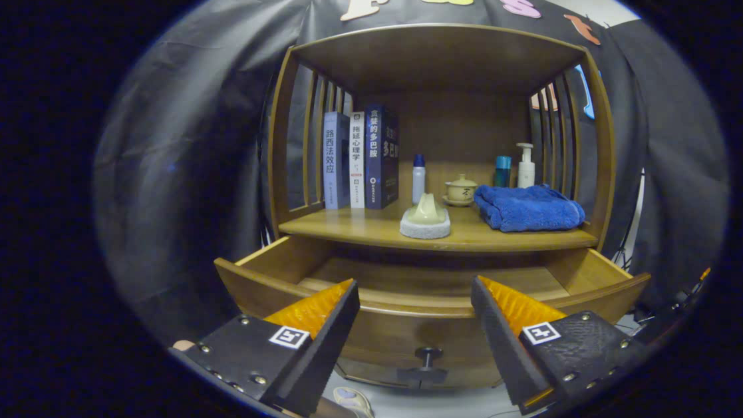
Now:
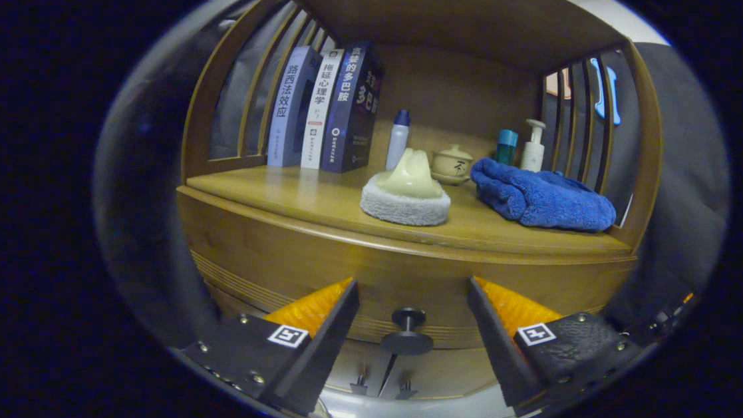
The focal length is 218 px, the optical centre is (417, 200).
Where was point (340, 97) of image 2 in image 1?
[371, 154]
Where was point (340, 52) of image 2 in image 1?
[361, 114]
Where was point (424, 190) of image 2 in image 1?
[433, 219]
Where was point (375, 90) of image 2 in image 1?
[394, 139]
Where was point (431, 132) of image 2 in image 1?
[444, 165]
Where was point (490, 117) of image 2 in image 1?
[490, 142]
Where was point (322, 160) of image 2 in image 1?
[366, 201]
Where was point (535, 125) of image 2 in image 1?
[524, 147]
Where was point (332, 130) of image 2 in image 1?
[370, 179]
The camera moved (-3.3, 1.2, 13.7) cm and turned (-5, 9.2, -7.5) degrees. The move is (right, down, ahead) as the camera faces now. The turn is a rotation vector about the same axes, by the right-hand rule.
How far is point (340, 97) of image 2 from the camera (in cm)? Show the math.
In image 1: (371, 154)
Lens distortion: too large to triangulate
Depth by eye ≈ 29.0 cm
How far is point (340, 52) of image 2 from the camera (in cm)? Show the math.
In image 1: (361, 114)
Lens distortion: too large to triangulate
Depth by eye ≈ 27.0 cm
